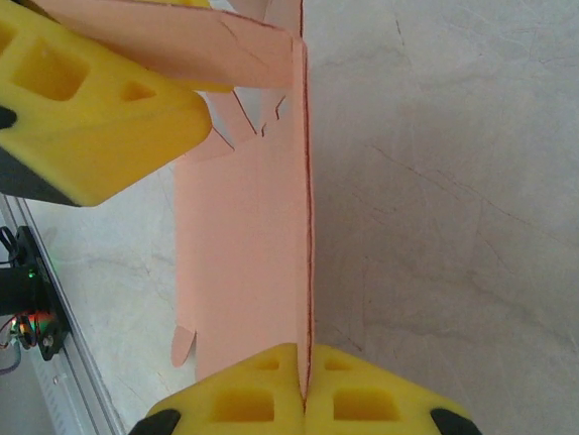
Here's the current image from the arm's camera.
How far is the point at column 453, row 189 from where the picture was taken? 217 millimeters from the camera.
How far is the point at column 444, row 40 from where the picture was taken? 223 millimeters from the camera.
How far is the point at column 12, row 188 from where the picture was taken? 99 millimeters from the camera.
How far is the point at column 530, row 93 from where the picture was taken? 196 millimeters from the camera.
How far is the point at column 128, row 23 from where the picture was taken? 71 millimeters from the camera.
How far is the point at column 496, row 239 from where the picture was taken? 203 millimeters from the camera.
